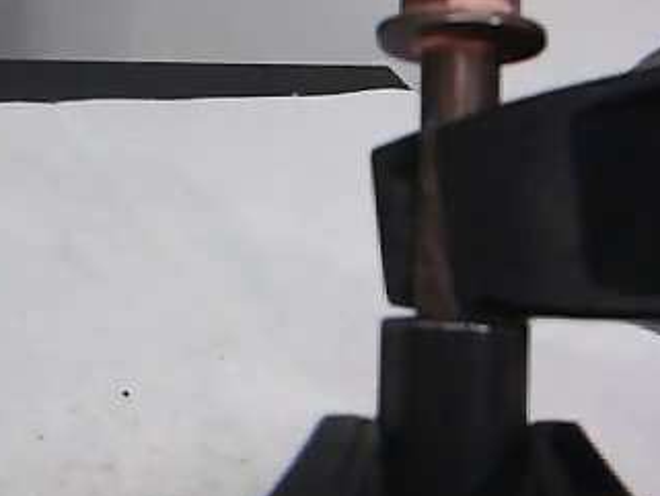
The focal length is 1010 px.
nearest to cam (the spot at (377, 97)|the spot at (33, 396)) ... spot at (33, 396)
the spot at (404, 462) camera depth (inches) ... 4.4
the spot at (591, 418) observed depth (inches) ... 26.5
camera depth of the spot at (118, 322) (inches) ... 21.6
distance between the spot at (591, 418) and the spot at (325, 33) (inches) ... 19.3
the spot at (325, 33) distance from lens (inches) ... 39.1
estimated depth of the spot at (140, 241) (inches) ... 23.7
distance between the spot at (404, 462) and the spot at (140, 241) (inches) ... 19.8
